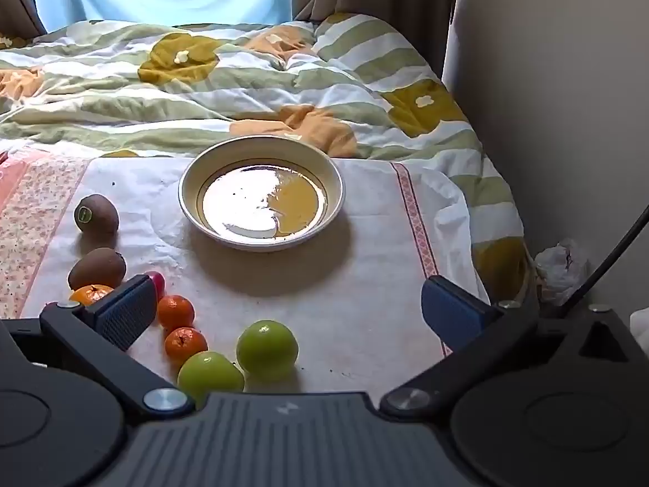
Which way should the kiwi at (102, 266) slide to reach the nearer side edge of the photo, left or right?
left
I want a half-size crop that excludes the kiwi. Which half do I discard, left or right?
left
